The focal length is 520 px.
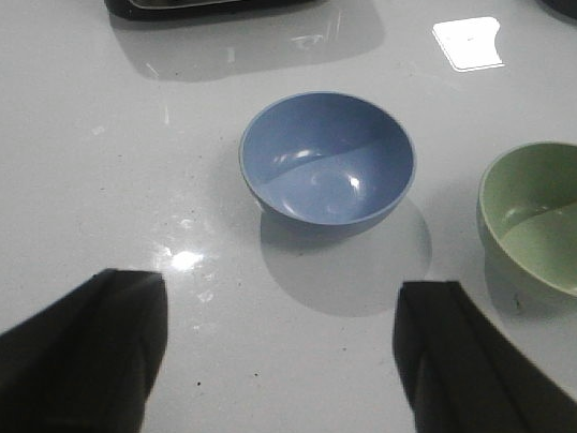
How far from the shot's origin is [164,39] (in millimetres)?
564

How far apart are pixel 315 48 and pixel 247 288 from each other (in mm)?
290

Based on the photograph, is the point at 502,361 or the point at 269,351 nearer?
the point at 502,361

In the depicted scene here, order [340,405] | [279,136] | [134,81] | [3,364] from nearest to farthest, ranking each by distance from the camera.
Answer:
[3,364], [340,405], [279,136], [134,81]

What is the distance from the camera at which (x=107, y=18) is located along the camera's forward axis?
584 millimetres

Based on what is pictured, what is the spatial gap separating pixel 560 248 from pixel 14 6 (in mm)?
614

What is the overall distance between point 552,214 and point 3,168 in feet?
1.507

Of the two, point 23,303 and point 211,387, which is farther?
point 23,303

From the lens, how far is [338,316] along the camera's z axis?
0.381m

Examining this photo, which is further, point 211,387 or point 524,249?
point 524,249

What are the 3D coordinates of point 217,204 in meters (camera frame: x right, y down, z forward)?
(-0.059, -0.010, 0.438)

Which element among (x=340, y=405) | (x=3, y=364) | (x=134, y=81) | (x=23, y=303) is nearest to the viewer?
(x=3, y=364)

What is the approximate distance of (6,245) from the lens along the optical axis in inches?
16.32

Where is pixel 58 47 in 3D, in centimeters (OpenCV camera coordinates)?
(-24.4, -18.0, 55.5)

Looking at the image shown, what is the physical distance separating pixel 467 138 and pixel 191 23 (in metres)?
0.324

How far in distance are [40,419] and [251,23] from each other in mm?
562

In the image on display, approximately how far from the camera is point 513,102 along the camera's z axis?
507mm

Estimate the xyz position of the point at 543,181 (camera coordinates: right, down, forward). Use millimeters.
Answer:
(198, -27, 411)

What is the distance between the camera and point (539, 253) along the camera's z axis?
1.326 ft

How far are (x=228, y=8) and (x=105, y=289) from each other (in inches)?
20.69

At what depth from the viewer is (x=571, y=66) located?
536 millimetres

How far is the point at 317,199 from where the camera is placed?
1.435 ft

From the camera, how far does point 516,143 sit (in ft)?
1.561
